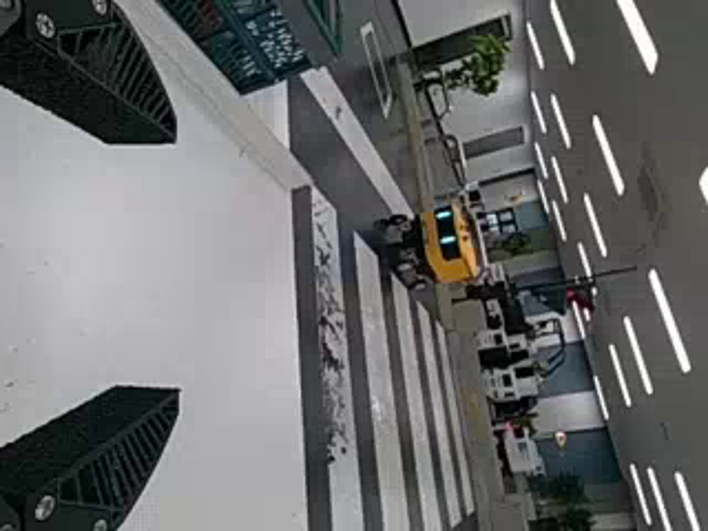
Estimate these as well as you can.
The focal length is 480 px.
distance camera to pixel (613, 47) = 5.50 m
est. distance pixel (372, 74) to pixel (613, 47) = 2.81 m
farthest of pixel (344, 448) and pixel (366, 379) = Pixel (366, 379)
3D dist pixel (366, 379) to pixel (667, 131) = 3.79 m
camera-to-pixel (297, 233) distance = 2.65 m
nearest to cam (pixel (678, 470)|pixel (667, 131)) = Pixel (667, 131)
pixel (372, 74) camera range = 5.96 m
